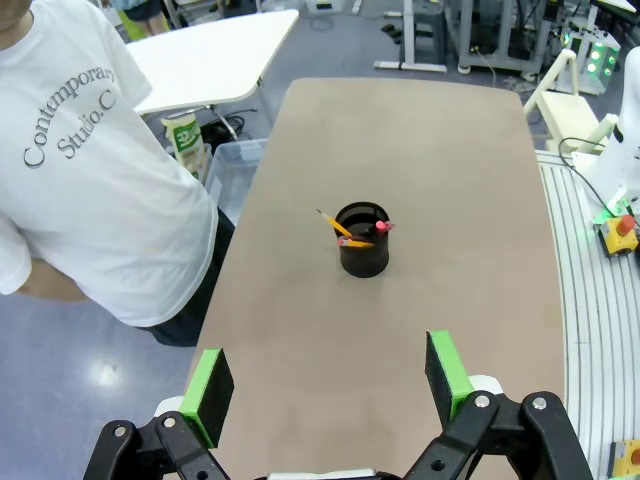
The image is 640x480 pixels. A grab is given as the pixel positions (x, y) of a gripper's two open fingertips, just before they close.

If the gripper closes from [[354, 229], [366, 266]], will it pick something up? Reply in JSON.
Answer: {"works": true}

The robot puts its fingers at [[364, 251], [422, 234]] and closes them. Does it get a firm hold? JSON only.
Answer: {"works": false, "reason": "finger_hits_object"}

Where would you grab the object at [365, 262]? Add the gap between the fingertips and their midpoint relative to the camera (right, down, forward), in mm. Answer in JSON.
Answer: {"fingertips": [[337, 250], [396, 236]], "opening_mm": 90, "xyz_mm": [66, -7, 530]}

